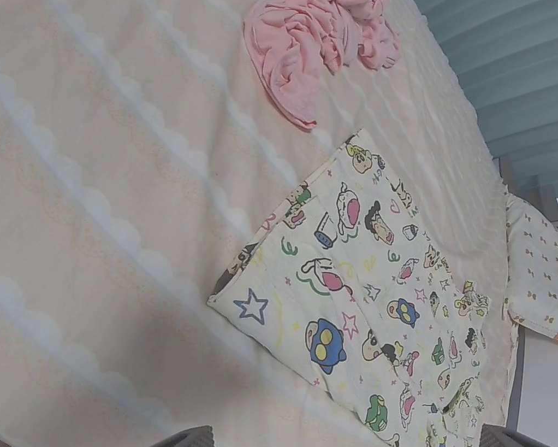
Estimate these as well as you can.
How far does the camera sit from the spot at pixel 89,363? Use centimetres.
14.9cm
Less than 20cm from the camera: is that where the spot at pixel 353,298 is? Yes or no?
No
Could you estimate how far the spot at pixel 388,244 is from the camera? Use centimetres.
35.2cm
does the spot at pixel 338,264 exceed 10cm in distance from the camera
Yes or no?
Yes
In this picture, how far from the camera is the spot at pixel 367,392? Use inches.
9.7in
